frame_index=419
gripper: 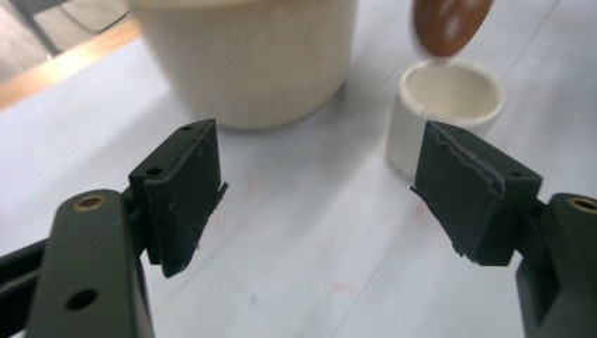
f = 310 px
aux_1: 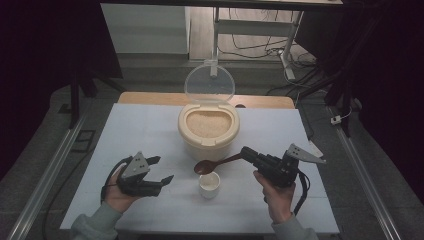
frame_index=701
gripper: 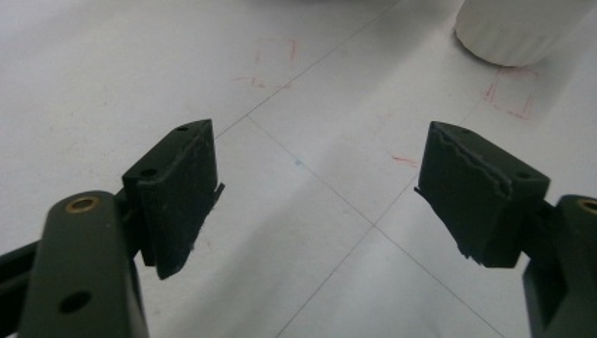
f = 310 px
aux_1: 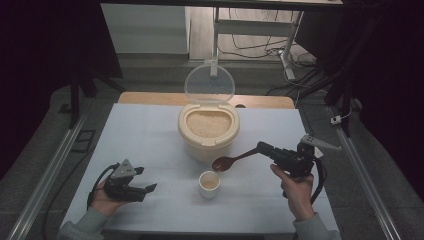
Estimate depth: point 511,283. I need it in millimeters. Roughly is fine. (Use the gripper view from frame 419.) Approx. 186 mm
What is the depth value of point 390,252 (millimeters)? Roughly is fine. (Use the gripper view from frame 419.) Approx. 204 mm
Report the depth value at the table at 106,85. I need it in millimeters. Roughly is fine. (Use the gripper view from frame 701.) Approx. 182 mm
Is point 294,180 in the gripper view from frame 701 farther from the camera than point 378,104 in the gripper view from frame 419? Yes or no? No
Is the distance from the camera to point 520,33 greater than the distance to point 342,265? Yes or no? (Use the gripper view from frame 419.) Yes
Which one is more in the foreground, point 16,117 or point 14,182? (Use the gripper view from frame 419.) Point 14,182
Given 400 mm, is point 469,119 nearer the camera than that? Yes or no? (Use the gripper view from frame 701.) Yes
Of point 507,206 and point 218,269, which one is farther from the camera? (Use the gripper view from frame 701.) Point 218,269
